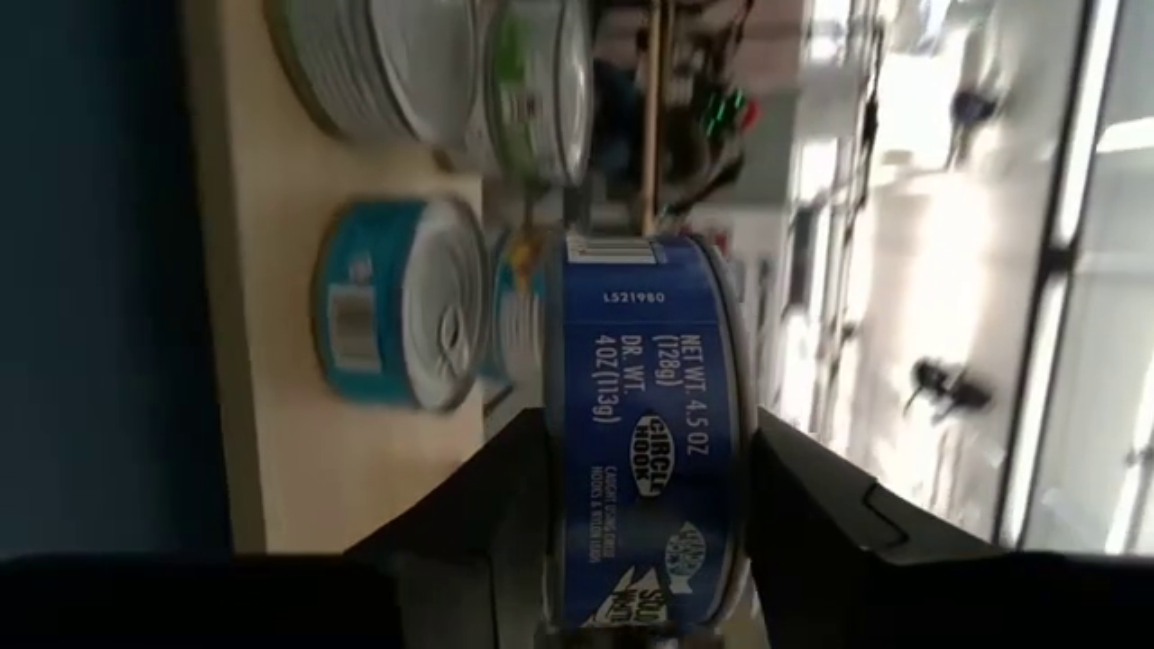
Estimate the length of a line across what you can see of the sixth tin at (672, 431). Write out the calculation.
Physical span: about 3.1 cm
Edges: (552, 431), (749, 431)
Span in pixels = 749 - 552 = 197 px
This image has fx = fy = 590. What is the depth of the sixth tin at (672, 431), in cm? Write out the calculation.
Depth = focal length * physical span / span in pixels = 590 * 3.1 / 197 = 9.3 cm
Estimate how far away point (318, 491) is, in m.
0.205
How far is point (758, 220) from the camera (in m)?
3.436
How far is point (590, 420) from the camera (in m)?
0.095
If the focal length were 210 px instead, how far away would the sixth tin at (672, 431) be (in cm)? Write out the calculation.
Depth = focal length * physical span / span in pixels = 210 * 3.1 / 197 = 3.3 cm
